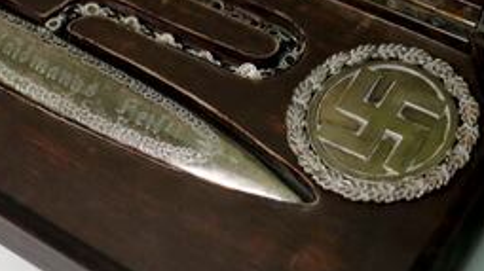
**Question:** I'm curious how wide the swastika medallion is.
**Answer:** 9.2 cm.

